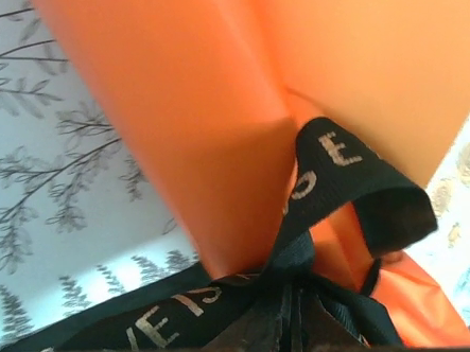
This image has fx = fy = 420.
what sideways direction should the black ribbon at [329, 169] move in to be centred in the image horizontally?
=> Left
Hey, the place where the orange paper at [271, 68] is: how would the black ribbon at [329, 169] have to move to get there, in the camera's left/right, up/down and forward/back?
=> Left 1.4 centimeters / up 2.5 centimeters / forward 0.4 centimeters
